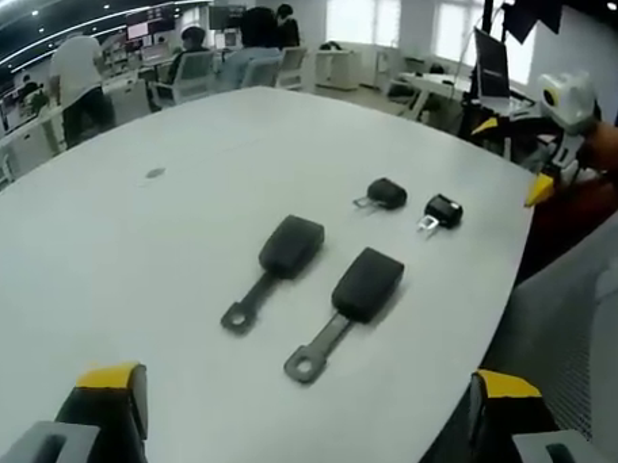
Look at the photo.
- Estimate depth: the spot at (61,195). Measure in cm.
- 43.3 centimeters
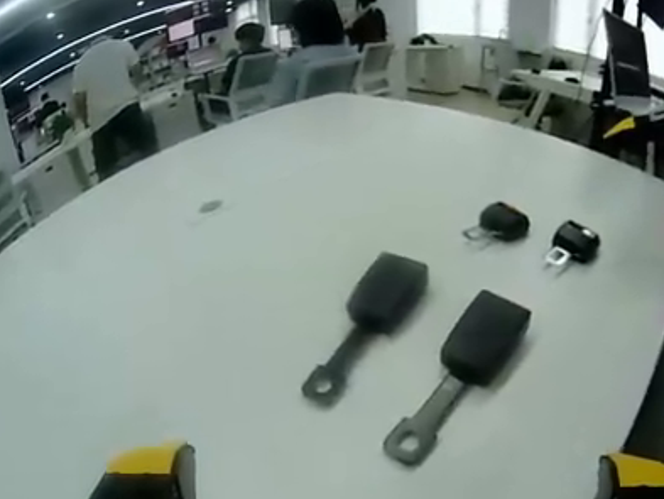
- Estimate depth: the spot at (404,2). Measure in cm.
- 400.9 centimeters
